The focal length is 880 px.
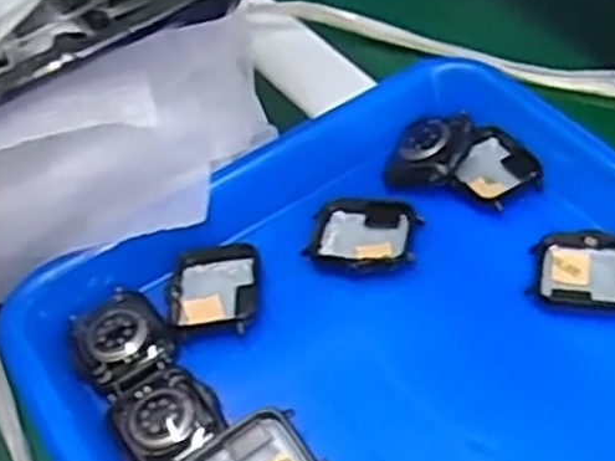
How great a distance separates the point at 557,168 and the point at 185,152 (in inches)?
6.50

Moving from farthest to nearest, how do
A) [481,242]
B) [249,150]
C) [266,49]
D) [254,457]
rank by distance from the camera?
[266,49] → [249,150] → [481,242] → [254,457]

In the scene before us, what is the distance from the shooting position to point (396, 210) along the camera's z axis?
1.261ft

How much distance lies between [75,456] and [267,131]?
0.163 m

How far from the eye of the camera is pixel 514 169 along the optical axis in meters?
0.403

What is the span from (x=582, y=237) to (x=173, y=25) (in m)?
0.183

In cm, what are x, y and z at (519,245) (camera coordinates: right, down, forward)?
(8.9, 0.6, 36.3)

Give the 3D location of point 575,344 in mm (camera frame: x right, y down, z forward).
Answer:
(104, 44, 334)

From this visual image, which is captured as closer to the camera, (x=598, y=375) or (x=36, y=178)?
(x=598, y=375)

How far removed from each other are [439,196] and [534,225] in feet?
0.145

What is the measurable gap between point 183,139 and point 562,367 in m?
0.186

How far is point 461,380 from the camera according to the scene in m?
0.339

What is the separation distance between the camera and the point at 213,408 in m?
0.342

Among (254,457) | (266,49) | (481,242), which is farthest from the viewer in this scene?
(266,49)

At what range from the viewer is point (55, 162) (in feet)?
1.213

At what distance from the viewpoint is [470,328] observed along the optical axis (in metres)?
0.346

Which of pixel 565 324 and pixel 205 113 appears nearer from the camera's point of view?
pixel 565 324

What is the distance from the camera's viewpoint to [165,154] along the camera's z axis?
387 mm

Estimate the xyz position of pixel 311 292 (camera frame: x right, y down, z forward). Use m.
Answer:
(0.002, 0.027, 0.378)

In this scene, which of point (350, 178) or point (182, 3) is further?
point (350, 178)

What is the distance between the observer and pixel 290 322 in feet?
1.226

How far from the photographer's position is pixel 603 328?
33.4cm

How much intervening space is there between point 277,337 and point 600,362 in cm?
13.2
